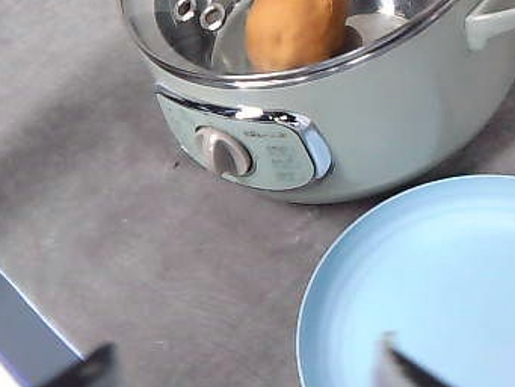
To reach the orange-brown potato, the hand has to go right.
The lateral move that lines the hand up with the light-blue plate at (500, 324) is 14.3 centimeters right.
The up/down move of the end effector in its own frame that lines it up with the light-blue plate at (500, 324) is 11.7 centimeters down.
